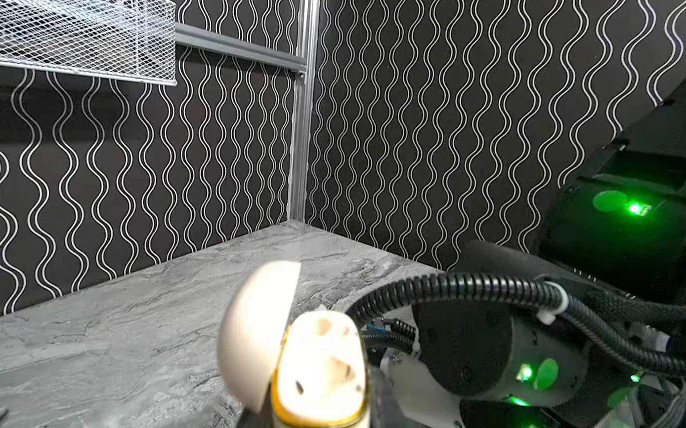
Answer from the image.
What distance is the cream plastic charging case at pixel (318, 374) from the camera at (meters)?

0.072 m.

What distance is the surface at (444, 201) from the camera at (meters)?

0.746 m.

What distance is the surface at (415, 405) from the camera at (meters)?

0.232 m.

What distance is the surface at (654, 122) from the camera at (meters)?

0.213 m.

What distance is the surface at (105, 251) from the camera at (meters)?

0.561 m.

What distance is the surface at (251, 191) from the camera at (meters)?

0.828 m.

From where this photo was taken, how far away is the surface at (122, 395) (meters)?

0.344 m.

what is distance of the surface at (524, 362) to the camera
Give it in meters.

0.146 m.

